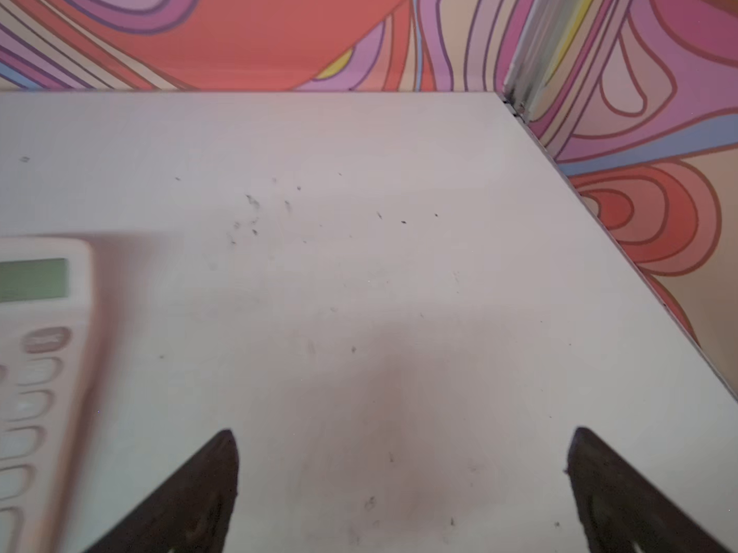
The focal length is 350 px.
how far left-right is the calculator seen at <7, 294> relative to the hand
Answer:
left by 188 mm
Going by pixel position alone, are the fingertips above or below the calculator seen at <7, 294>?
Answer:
below
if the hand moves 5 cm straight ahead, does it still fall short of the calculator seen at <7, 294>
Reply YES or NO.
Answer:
YES
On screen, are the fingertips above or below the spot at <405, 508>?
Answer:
above
